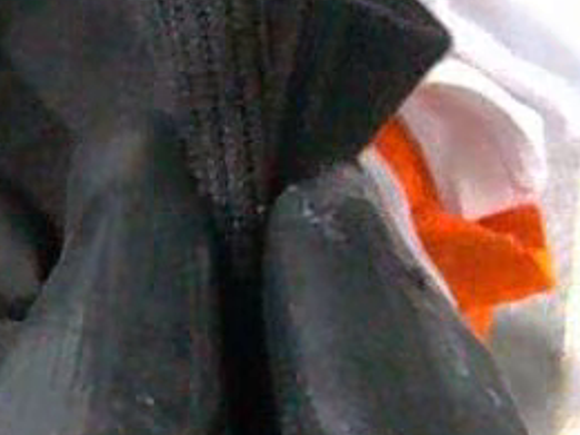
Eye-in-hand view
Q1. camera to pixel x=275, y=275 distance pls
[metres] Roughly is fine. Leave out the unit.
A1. 0.07

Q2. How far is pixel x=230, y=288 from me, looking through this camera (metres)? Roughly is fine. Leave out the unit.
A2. 0.08

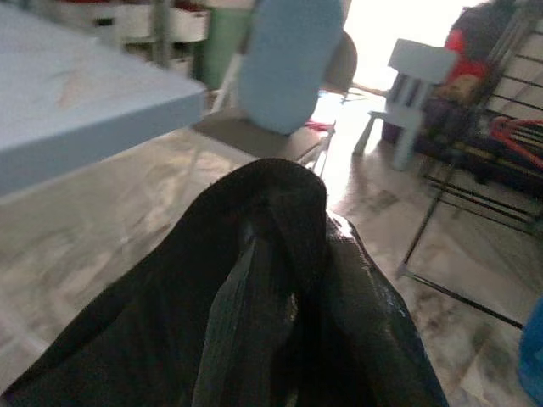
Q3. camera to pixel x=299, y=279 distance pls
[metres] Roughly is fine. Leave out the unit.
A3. 0.07

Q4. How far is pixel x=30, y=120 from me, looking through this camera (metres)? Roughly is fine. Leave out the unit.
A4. 0.33

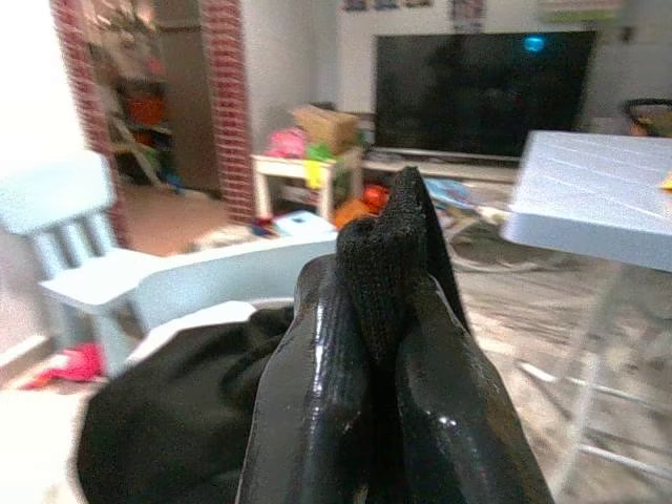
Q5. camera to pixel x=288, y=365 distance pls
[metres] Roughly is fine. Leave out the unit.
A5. 0.06

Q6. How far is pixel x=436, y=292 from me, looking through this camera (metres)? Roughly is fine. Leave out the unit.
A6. 0.08

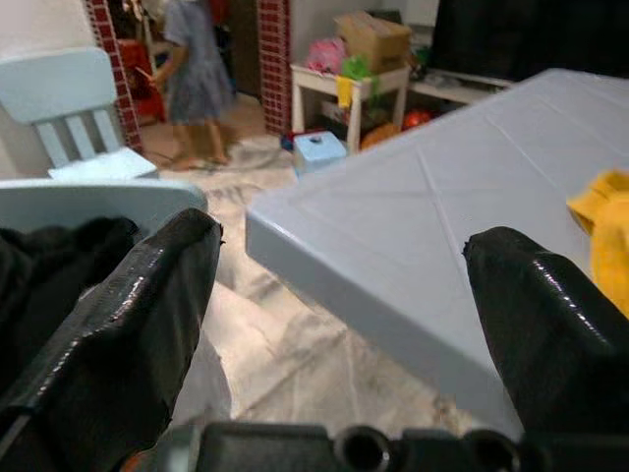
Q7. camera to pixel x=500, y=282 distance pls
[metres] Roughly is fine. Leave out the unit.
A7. 0.09

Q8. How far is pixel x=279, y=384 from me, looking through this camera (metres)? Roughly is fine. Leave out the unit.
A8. 1.06

